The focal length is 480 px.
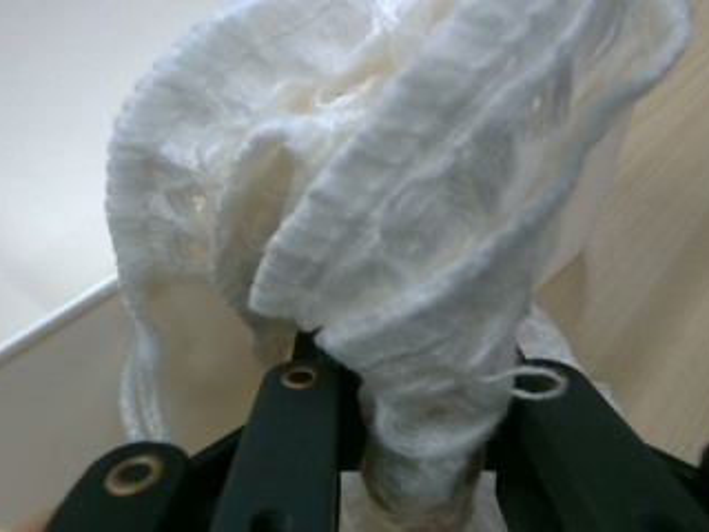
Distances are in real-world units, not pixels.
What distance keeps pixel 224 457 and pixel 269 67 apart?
0.209ft

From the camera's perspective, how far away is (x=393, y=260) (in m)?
0.065

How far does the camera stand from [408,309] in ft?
0.211

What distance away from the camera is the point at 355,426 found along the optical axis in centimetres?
7.6

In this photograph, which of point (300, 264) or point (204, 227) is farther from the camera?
point (204, 227)

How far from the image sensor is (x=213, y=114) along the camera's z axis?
0.084 meters

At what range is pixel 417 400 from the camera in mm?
70

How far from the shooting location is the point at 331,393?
0.070m

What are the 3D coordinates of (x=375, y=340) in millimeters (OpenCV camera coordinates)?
(3, 10, 67)

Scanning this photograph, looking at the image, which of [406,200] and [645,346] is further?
[645,346]

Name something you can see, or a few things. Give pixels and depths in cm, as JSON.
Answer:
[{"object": "white waffle-knit cloth", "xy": [386, 189], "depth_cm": 6.2}]

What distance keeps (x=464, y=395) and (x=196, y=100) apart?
0.217ft

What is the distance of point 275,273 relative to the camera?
2.79 inches

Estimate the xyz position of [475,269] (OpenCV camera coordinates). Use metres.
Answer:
(0.016, 0.000, 0.062)

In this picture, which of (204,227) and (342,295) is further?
(204,227)

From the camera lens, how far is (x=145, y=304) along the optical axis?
96 mm
